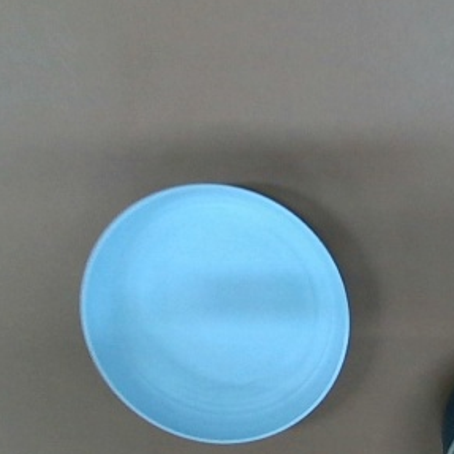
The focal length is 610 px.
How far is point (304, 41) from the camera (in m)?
0.413
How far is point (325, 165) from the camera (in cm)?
43.2
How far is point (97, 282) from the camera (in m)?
0.454
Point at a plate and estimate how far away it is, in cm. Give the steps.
Location: (215, 302)
Edges: (81, 313), (348, 313)
Span in the image = 348 - 81 = 267 px
True span ~ 19.8 cm
Distance = focal length * true span / span in the image = 610 * 19.8 / 267 = 45.2 cm
